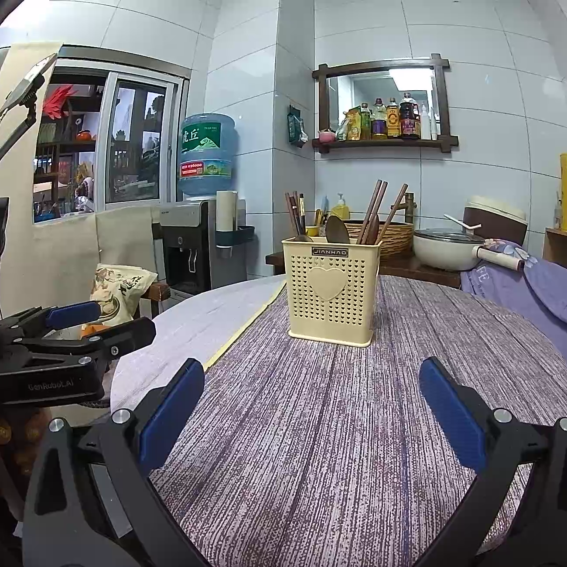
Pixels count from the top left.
Tell me how wide the cream utensil holder located at (331,292) is.
A: 0.211m
B: 0.082m
C: 0.132m
Answer:
C
how far is the chopsticks located at (374,211) from the cream utensil holder located at (331,292) in real life
A: 0.074m
B: 0.147m
C: 0.037m
D: 0.294m
Answer:
B
What's the z-distance of the spoon located at (336,229) from the camera?
A: 0.418m
B: 0.764m
Answer:
A
